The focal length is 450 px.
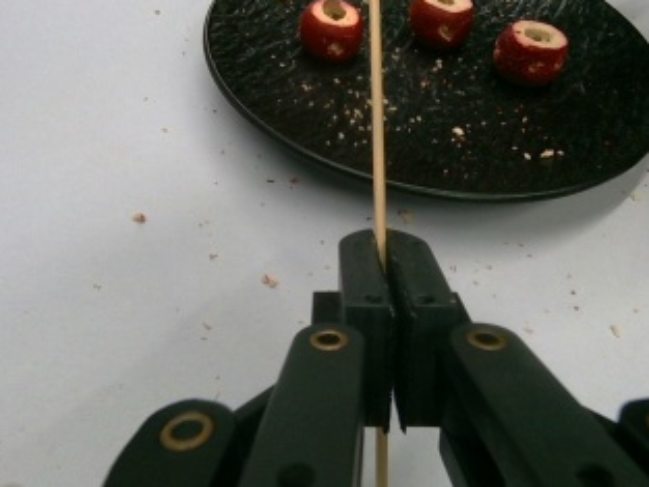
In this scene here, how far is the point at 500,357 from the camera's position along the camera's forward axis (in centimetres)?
6.6

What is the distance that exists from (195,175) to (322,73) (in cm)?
7.5

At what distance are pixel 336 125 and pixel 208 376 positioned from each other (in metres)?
0.10

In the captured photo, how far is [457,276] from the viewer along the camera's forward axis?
0.516 ft

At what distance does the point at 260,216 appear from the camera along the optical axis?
0.17 meters

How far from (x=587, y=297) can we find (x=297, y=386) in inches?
5.27

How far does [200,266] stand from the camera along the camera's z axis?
0.507ft

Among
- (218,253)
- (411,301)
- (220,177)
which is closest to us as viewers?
(411,301)

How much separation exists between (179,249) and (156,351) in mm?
37

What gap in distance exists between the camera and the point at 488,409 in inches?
2.23

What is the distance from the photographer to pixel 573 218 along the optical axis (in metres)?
0.17

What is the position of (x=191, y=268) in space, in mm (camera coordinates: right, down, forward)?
(-45, 8, 154)

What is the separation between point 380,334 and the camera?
7.8 centimetres

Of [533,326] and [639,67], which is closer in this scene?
[533,326]

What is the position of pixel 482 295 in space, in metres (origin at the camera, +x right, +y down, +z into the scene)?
(0.054, 0.018, 0.153)

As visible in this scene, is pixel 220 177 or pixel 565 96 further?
pixel 565 96

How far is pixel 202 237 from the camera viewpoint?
0.529 ft

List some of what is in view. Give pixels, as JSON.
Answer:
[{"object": "wooden skewer", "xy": [374, 119]}]
